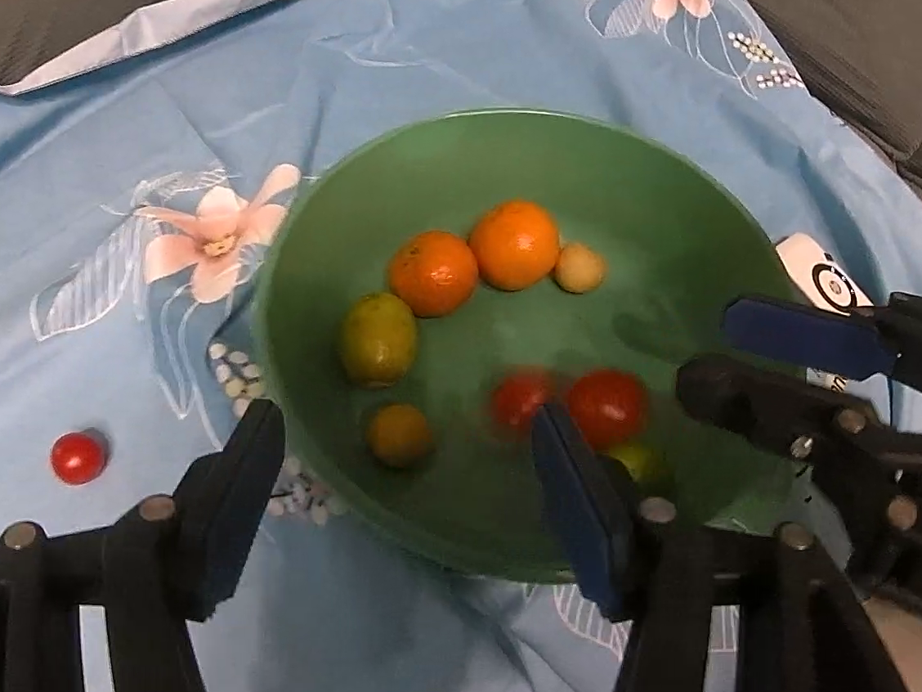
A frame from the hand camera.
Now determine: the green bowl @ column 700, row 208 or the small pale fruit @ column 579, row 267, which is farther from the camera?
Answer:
the small pale fruit
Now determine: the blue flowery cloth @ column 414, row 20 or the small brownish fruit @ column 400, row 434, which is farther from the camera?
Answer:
the blue flowery cloth
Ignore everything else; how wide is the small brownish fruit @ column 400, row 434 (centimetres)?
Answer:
2.7 centimetres
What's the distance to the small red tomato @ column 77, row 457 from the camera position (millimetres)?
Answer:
186 millimetres
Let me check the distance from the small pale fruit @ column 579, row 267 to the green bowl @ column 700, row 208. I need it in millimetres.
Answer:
67 millimetres
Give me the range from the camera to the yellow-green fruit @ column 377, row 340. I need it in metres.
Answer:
0.209 metres
